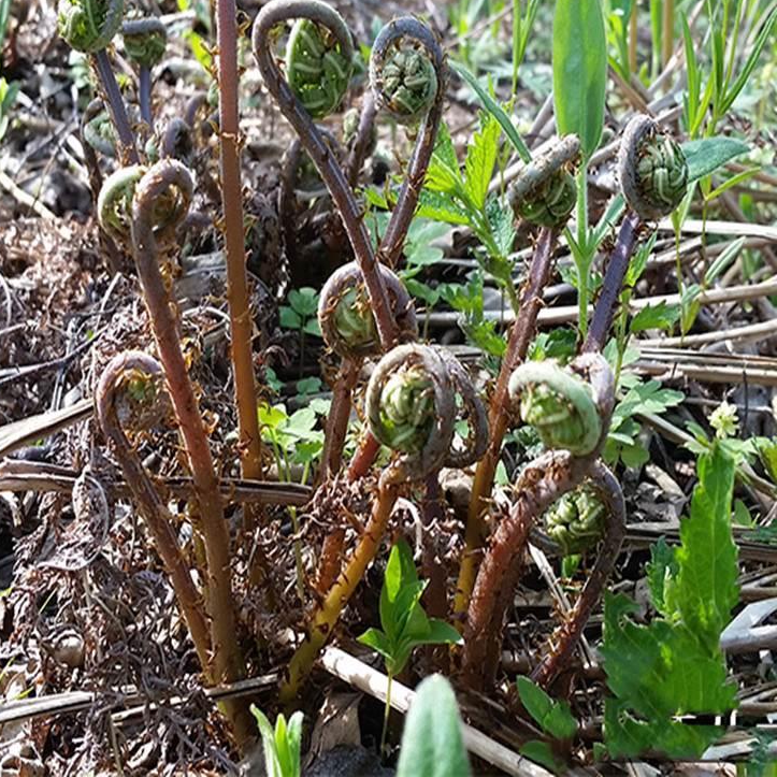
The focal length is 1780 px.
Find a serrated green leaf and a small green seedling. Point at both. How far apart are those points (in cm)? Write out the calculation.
Serrated green leaf: pixel (680, 631), depth ~ 51.8 cm
Small green seedling: pixel (404, 620), depth ~ 53.0 cm
Gap in the image plane ~ 8.0 cm
Depth gap = 53.0 - 51.8 = 1.2 cm
Total distance = sqrt(gap in the image plane**2 + depth gap**2) = sqrt(8.0**2 + 1.2**2) = 8.1 cm
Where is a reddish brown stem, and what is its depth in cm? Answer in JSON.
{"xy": [188, 413], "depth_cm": 52.8}
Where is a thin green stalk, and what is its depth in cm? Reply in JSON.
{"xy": [580, 254], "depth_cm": 58.9}
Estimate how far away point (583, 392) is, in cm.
46.3
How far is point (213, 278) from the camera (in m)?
0.751
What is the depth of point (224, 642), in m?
0.561
